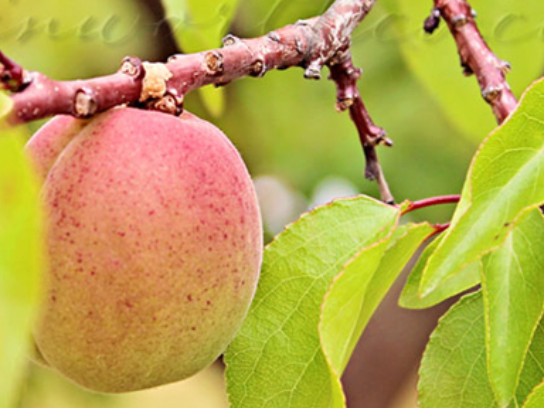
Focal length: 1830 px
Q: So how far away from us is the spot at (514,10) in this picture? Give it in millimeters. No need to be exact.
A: 454 mm
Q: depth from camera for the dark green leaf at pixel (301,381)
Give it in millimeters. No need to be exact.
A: 325 mm
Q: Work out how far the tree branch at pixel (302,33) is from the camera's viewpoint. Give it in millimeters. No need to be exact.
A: 330 mm
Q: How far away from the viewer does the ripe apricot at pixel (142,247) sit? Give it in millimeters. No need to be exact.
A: 305 mm
